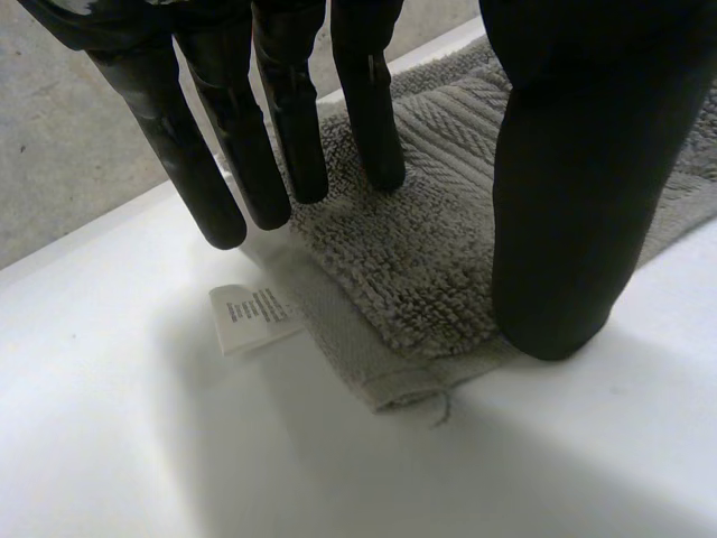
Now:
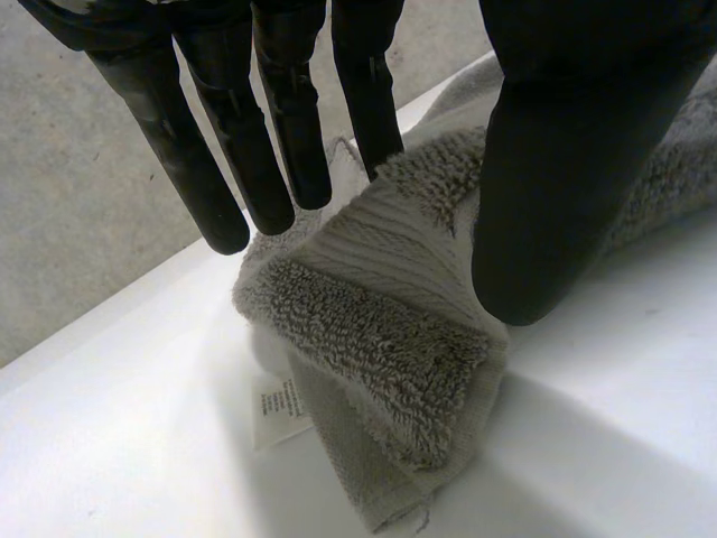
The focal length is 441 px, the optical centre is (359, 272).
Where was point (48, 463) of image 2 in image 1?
out of view
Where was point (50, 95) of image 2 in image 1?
out of view
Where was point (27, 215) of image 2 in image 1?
out of view
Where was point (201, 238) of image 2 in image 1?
[86, 224]
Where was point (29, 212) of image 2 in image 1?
out of view
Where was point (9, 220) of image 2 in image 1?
out of view
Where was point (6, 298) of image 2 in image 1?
out of view
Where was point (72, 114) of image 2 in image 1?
out of view
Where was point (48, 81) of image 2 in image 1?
out of view
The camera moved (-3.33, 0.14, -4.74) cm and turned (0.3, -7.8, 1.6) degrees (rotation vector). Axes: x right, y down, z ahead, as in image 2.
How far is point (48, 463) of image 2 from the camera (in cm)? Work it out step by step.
Same point in image 1: out of view, so can't triangulate
Depth by eye ≈ 24.8 cm
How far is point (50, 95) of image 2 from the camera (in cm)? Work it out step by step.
Same point in image 1: out of view, so can't triangulate
Depth by eye ≈ 50.8 cm
